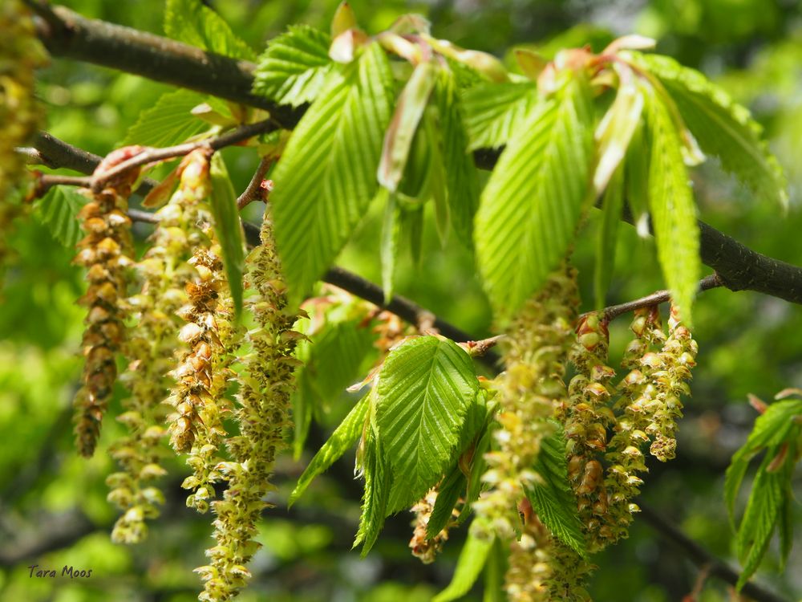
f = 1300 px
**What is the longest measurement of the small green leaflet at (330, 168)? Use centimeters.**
About 3.9 cm

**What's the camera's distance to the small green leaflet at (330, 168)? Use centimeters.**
About 19.1 cm

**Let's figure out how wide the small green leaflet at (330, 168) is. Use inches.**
About 0.6 in

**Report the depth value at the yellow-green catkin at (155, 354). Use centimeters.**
About 18.5 cm

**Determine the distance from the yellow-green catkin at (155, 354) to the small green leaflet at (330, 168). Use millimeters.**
About 37 mm

